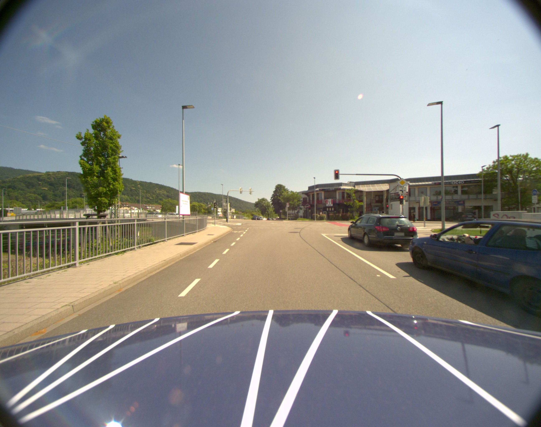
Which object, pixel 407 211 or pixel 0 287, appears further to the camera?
pixel 407 211

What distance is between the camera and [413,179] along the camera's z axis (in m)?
39.3

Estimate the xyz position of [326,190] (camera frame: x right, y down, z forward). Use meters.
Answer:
(12.75, -5.94, 44.49)

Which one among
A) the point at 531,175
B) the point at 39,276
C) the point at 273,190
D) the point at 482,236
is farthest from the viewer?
the point at 273,190

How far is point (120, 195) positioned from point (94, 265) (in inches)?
131

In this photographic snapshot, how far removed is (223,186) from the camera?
50.6 metres

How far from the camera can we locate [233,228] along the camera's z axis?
865 inches

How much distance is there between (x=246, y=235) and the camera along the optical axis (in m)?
14.9

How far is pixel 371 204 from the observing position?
146 feet

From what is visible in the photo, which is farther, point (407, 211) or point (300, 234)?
point (407, 211)

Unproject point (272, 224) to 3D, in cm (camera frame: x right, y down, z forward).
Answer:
(8, 125, 2674)

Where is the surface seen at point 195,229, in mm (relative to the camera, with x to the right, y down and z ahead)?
(-5925, 1109, 14806)

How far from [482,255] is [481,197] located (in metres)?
46.0

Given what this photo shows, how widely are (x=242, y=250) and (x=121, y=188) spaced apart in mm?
5804

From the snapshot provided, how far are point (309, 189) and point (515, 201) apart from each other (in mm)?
35669

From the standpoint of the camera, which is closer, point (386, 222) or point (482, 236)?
point (482, 236)

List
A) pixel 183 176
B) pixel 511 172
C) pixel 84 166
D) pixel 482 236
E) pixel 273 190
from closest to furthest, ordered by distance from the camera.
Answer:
pixel 482 236 < pixel 84 166 < pixel 183 176 < pixel 511 172 < pixel 273 190

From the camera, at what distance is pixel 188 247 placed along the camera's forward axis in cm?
927

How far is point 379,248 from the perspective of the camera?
8.80 m

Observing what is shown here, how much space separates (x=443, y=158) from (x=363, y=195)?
37.3 meters

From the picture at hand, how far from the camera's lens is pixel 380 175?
1811 cm

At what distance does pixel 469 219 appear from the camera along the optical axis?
31.5 m

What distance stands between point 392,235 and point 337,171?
13.2 metres
